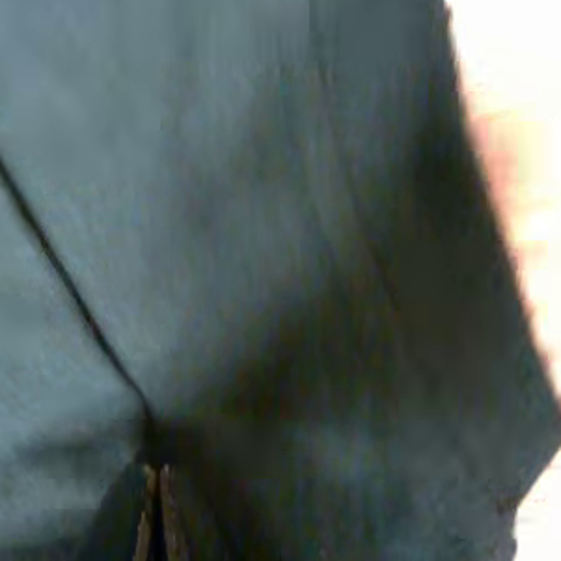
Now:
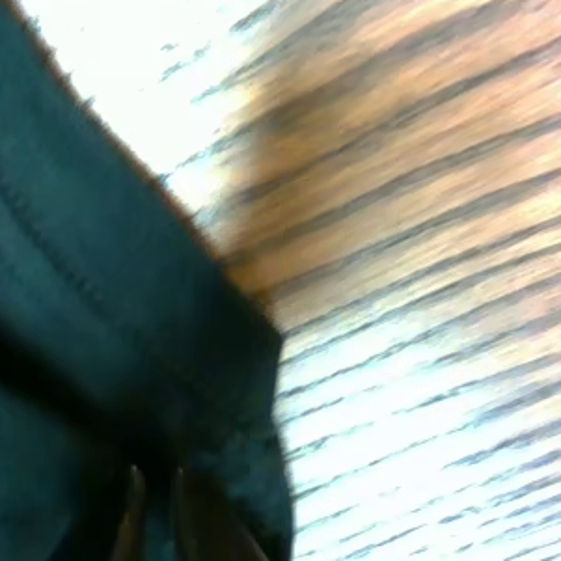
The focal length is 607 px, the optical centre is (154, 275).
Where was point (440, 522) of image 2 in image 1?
out of view
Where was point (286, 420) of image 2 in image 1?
[516, 523]
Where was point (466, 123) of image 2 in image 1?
out of view
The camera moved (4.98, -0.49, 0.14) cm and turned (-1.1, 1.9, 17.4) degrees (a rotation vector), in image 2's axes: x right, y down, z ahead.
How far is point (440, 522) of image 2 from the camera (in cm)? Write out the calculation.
Match in image 1: out of view, so can't triangulate
Estimated depth: about 11.6 cm
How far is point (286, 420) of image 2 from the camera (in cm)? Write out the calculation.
Match in image 1: (516, 523)
Lens distortion: small
Without the rotation = (516, 523) rotated by (1.1, -1.9, -17.4) degrees = (541, 392)
Parallax in x = 541 - 286 = 255 px
Pixels from centre = 541 - 154 = 387 px
Depth = (focal length * move right - pixels from centre * move ahead) / parallax = (607 * 4.98 - 387 * 0.14) / 255 = (3022.86 - 54.18) / 255 = 2968.68 / 255 = 11.6 cm
